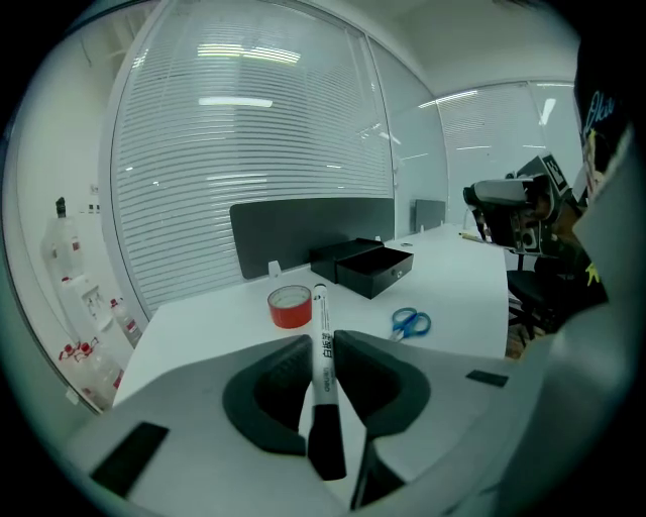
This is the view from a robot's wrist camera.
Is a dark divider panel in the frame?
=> yes
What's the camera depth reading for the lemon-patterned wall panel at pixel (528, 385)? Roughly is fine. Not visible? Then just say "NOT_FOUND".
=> NOT_FOUND
